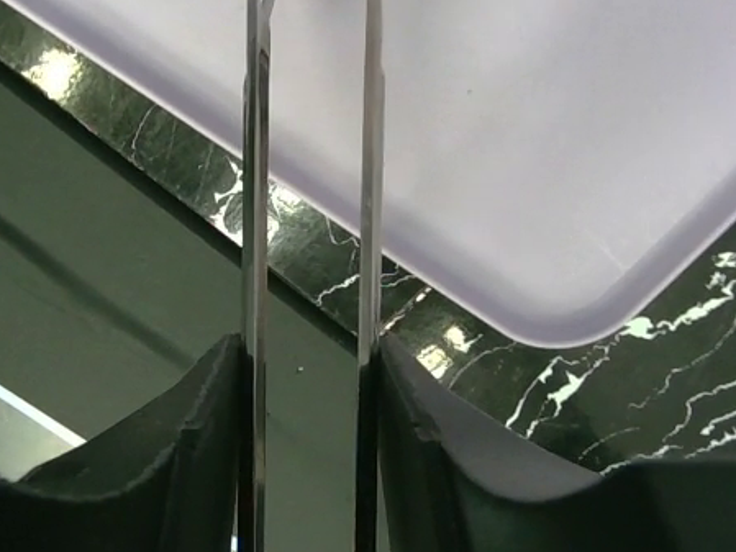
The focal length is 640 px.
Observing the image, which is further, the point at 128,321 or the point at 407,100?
the point at 128,321

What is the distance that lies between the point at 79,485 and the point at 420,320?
207 millimetres

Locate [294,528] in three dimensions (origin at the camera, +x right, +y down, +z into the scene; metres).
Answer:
(-0.036, 0.123, 0.312)

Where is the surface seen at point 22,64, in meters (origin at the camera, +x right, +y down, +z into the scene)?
(-0.125, -0.076, 0.221)

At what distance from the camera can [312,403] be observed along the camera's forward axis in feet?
0.927

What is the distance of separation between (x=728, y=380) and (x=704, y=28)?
14.6cm

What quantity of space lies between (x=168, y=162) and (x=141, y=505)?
19.7 centimetres

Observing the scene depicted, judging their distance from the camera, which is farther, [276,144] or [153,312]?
[153,312]

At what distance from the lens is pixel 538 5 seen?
213 mm

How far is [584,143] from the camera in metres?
0.233

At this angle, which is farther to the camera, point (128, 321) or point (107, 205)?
point (128, 321)

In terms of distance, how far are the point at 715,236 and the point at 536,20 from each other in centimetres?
10.0

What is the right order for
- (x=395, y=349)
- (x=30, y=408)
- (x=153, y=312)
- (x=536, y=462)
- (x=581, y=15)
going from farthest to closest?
1. (x=30, y=408)
2. (x=153, y=312)
3. (x=581, y=15)
4. (x=395, y=349)
5. (x=536, y=462)

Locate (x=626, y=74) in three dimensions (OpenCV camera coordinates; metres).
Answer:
(0.087, -0.068, 0.223)

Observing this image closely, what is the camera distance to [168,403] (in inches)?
3.99

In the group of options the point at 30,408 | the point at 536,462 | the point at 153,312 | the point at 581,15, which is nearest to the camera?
the point at 536,462

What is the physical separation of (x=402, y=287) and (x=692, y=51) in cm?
13.0

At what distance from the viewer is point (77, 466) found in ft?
0.247

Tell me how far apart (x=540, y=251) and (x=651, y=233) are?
0.134 ft

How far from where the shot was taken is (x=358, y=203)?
0.789 ft

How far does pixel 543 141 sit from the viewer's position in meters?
0.233

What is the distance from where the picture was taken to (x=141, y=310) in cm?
26.1

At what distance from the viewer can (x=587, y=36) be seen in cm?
21.8
